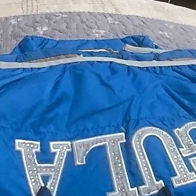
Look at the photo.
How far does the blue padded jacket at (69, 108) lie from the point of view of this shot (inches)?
6.0

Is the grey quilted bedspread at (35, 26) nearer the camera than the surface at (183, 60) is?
No

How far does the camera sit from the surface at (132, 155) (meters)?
0.126

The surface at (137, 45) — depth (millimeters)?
264

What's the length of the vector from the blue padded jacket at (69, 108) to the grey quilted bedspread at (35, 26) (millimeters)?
218

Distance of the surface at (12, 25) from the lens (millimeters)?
314

